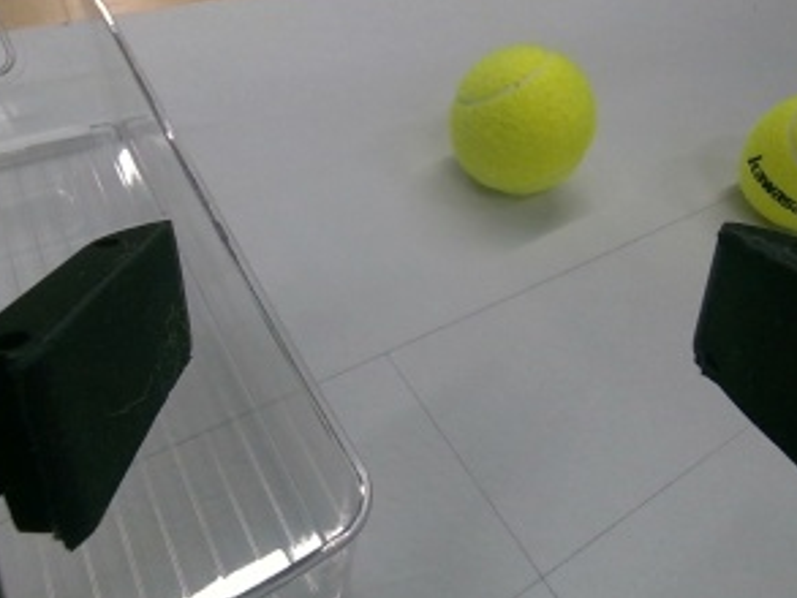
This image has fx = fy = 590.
estimated width of the tennis ball at (523, 115) = 62 mm
the tennis ball at (523, 115) depth (from camera) = 243 mm
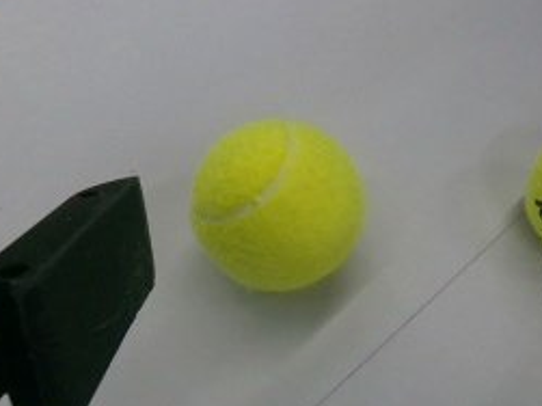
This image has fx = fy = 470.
the tennis ball at (275, 212) depth (from camera) = 154 mm
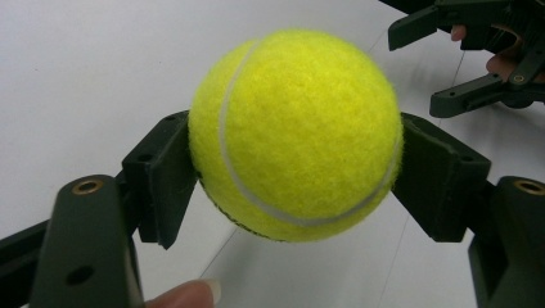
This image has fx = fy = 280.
the yellow-green tennis ball depth (from camera) = 74 mm
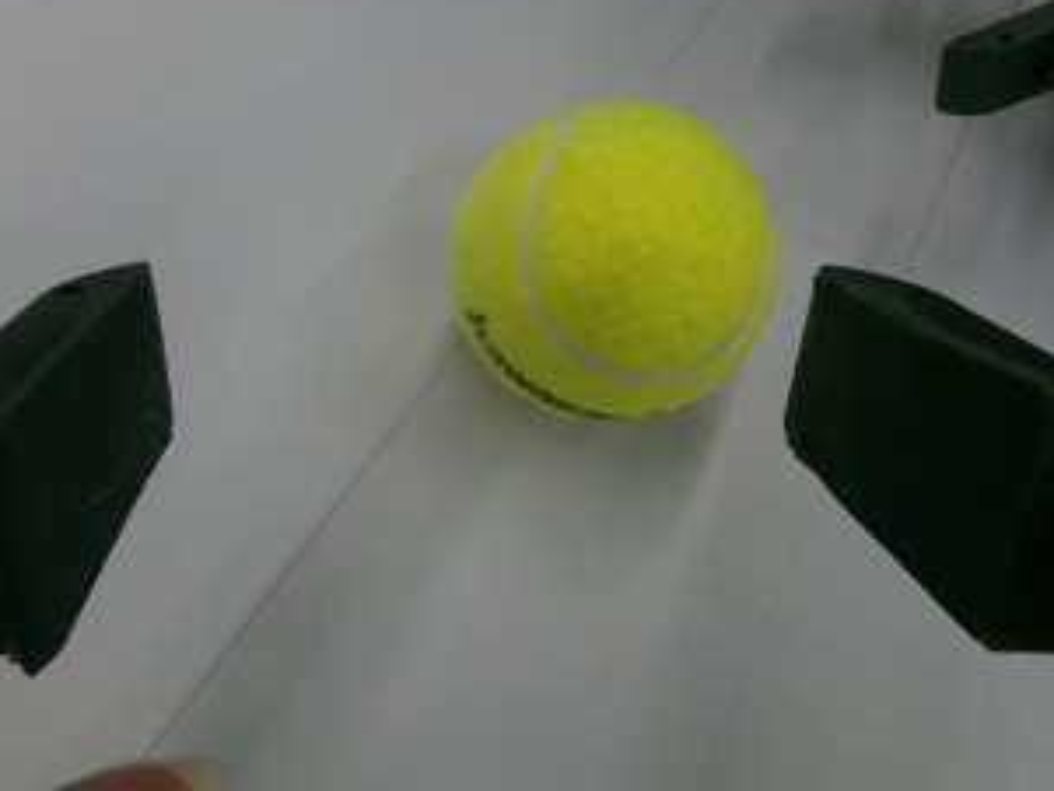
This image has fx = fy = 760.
the tennis ball depth (from camera) = 134 mm
